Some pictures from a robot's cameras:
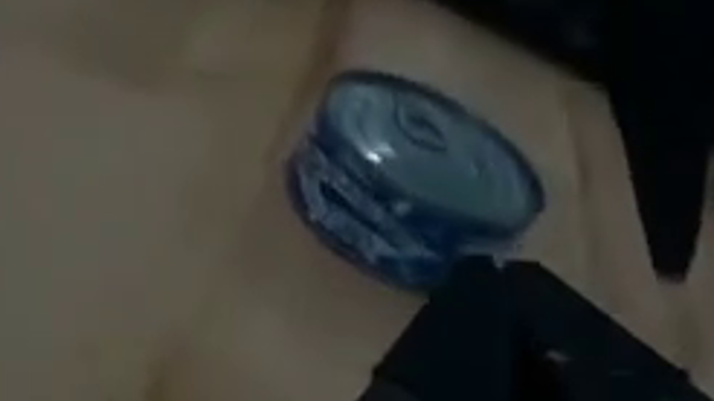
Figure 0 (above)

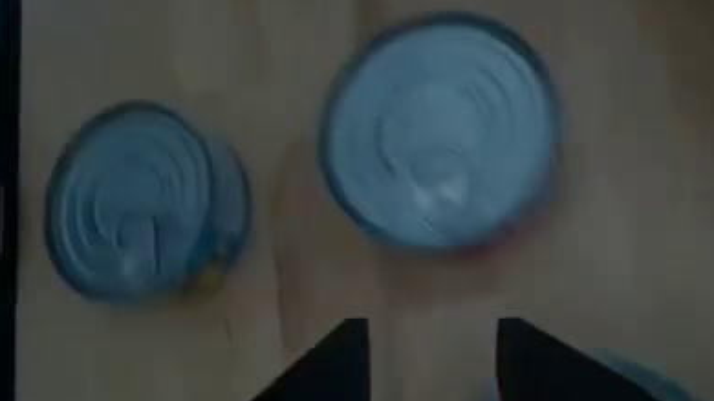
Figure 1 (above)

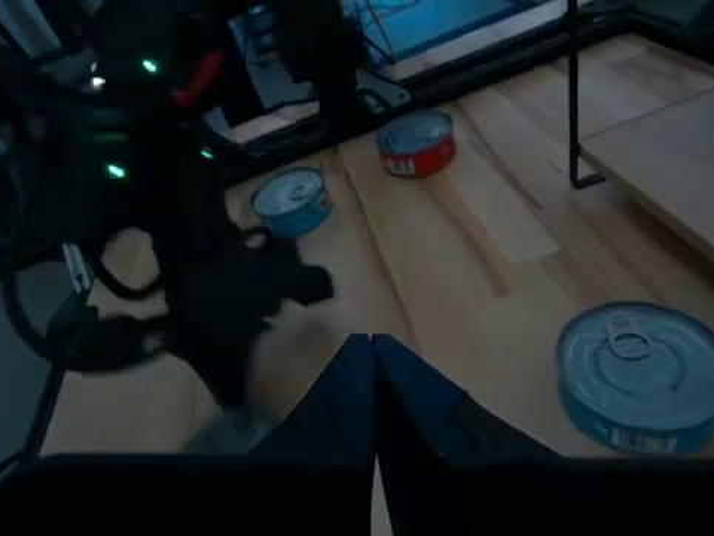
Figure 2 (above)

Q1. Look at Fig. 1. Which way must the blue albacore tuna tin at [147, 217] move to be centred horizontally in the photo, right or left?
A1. Right.

